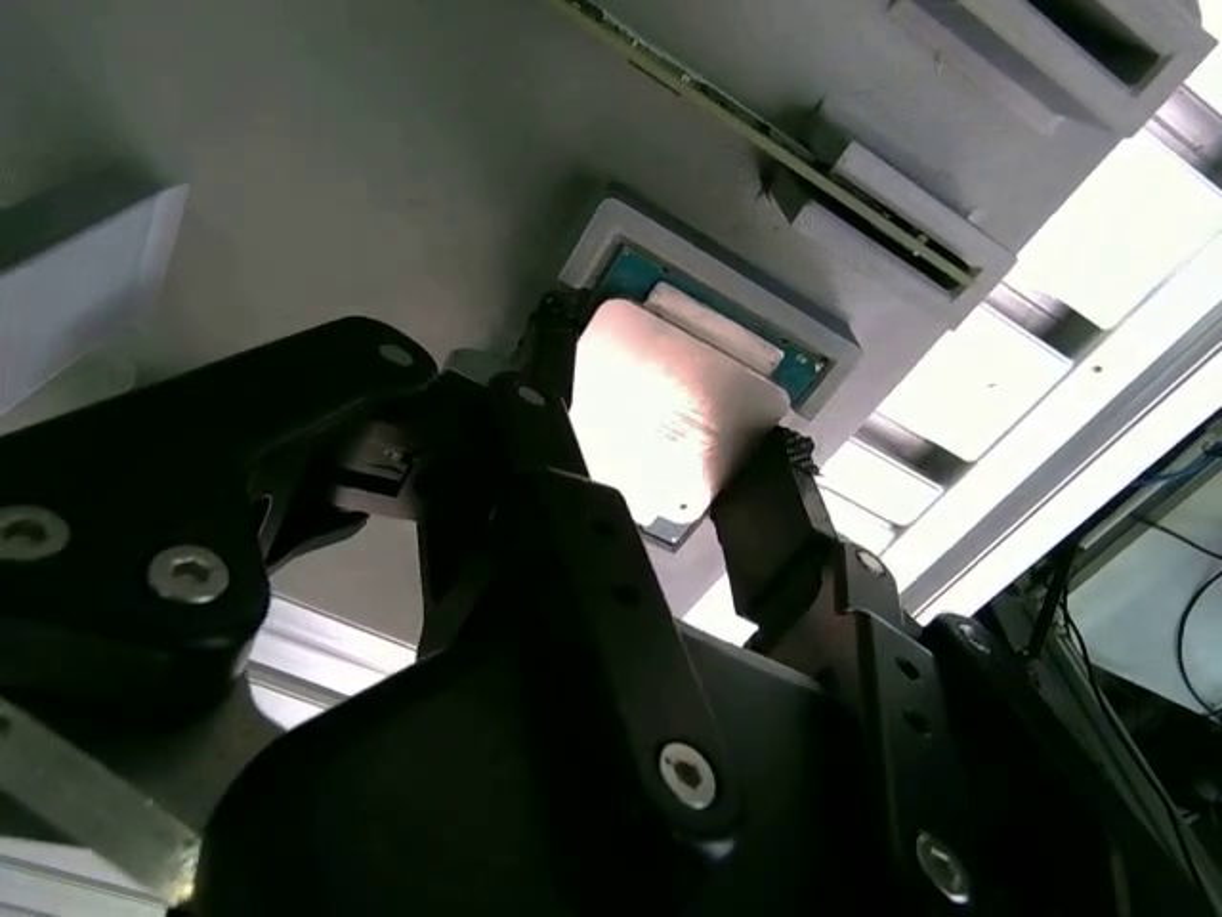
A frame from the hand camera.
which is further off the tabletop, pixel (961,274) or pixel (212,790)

It's pixel (212,790).

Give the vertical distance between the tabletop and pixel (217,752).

It's 10.7 centimetres up.

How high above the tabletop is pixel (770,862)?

Its height is 11.2 centimetres.

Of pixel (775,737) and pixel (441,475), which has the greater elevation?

Pixel (775,737) is higher.

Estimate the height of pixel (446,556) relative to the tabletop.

It's 6.4 centimetres up.

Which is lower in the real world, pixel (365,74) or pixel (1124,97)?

It's pixel (365,74).

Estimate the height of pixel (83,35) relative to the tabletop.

Its height is 0.0 centimetres.

